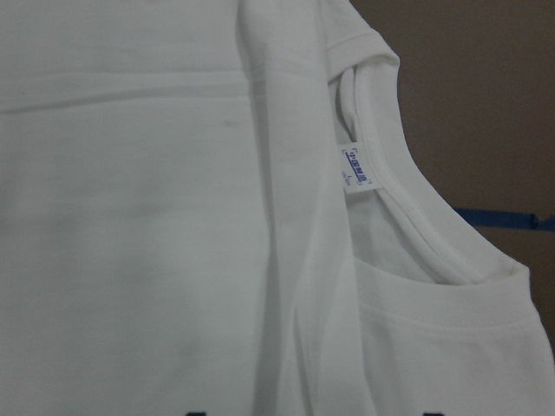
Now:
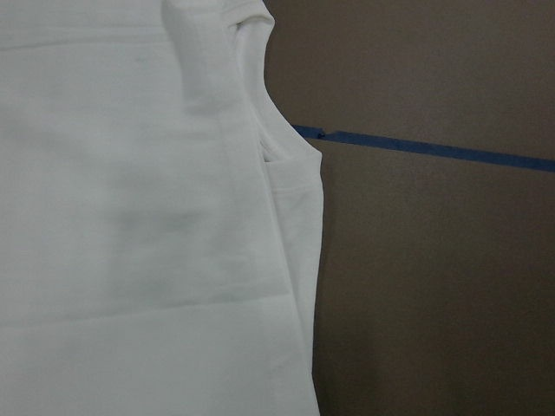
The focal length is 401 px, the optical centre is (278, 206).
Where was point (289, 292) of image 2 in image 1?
out of view
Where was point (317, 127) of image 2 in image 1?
[527, 213]
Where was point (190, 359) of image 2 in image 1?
out of view
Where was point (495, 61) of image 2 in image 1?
out of view
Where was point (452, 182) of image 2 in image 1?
out of view
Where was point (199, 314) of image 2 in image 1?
out of view
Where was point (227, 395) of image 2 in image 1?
out of view
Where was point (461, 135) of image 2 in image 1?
out of view
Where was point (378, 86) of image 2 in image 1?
out of view
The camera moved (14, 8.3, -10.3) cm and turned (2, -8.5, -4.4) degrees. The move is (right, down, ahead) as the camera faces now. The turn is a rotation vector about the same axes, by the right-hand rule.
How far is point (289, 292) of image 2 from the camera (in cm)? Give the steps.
In image 1: out of view, so can't triangulate
Depth by eye ≈ 24.4 cm
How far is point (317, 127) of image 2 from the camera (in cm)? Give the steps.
In image 1: (527, 213)
Lens distortion: small
With the camera's turn undone = (527, 213) rotated by (-2, 8.5, 4.4) degrees = (617, 252)
Shift in x = 617 - 317 = 300 px
Pixels from centre = 617 - 278 = 339 px
Depth = (focal length · move right - pixels from centre · move ahead) / shift = (401 · 14 - 339 · (-10.3)) / 300 = (5614 - (-3491.7)) / 300 = 9105.7 / 300 = 30.4 cm
